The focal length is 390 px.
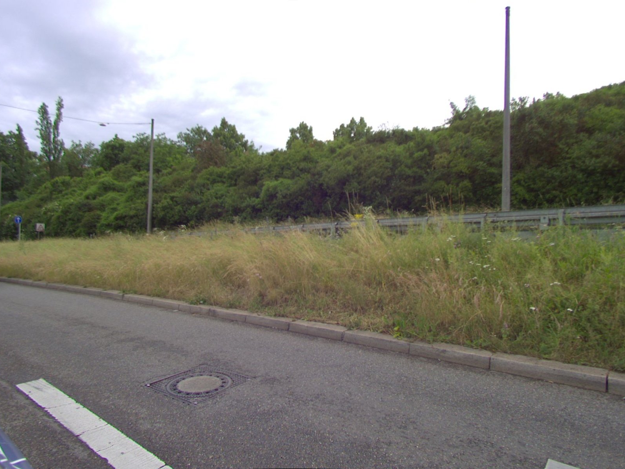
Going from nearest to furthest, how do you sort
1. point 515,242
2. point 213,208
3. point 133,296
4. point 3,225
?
point 515,242, point 133,296, point 213,208, point 3,225

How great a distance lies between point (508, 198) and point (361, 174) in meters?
9.59

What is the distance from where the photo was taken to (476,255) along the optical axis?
676cm

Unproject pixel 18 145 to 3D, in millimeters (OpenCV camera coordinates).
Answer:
(-55508, -16326, 71168)

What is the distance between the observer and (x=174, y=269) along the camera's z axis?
31.8 ft

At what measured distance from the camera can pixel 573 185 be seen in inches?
783

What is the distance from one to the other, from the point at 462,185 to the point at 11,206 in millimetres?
69608

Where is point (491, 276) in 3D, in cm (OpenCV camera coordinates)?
(266, 60, 594)

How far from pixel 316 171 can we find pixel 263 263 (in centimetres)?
2062

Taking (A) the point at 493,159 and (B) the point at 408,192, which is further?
(B) the point at 408,192

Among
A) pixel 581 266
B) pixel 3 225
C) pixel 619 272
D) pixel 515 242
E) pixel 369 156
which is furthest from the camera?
pixel 3 225

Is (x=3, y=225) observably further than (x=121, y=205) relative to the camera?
Yes

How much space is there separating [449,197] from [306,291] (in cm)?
1861

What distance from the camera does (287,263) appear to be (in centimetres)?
802

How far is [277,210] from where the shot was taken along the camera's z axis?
99.3 feet

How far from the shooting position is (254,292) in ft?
24.2

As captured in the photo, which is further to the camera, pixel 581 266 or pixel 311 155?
pixel 311 155

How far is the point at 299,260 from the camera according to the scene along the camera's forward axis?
8189mm

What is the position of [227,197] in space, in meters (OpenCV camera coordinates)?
(-7.47, -3.13, 34.02)

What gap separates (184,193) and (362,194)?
18157 millimetres

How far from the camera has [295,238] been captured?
32.0 feet

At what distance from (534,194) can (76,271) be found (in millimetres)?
21089

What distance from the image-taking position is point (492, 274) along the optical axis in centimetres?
598
